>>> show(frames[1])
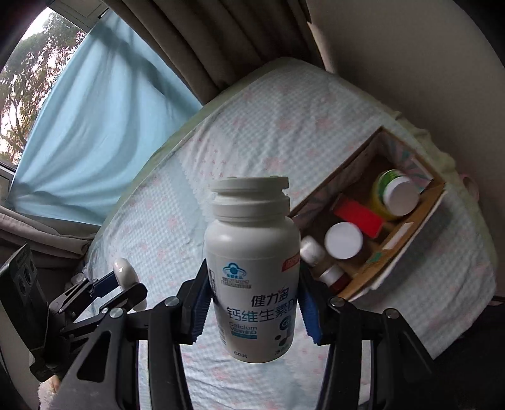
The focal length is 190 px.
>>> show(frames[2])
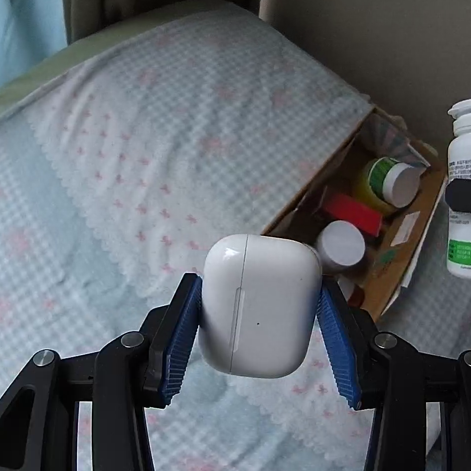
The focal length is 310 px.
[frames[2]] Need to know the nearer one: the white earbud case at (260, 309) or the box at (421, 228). white earbud case
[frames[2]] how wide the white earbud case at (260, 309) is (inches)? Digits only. 1.6
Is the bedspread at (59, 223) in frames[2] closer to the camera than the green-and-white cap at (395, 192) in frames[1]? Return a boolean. False
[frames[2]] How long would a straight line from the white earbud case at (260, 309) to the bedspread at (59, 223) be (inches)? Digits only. 16.2
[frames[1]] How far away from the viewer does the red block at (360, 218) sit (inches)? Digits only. 12.6
